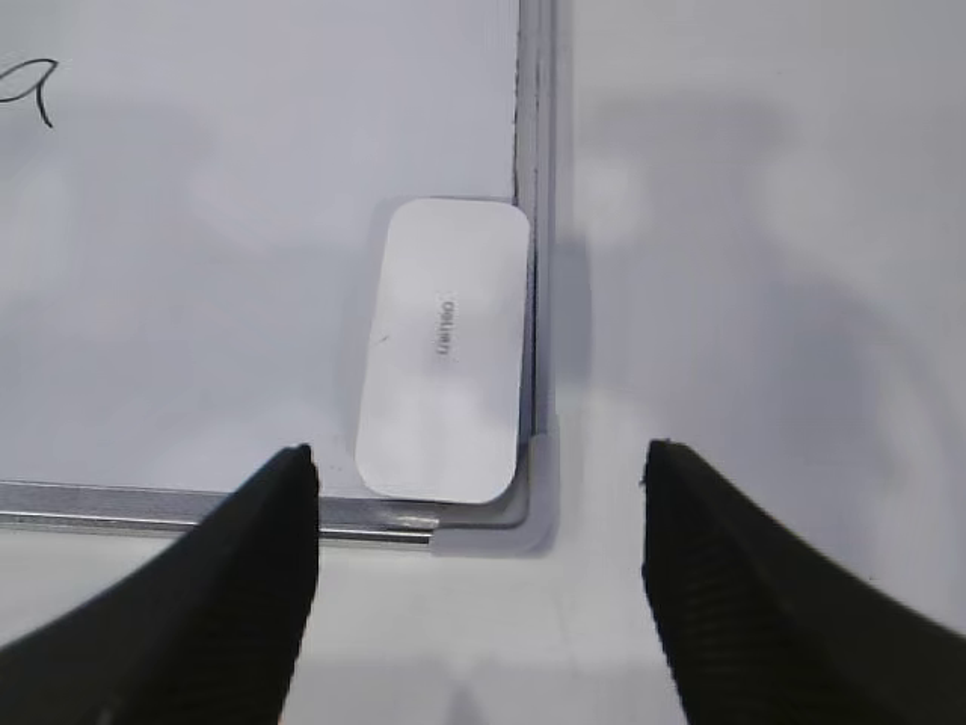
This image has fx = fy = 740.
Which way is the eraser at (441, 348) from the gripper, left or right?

Looks like left.

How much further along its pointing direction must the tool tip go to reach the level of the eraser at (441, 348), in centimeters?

16.2cm in the pointing direction.

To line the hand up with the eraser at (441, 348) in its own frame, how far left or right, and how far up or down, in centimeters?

The gripper should go 1.2cm left and 5.1cm down.

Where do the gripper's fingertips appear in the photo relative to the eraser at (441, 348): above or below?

The gripper's fingertips appear below the eraser at (441, 348) in the photo.

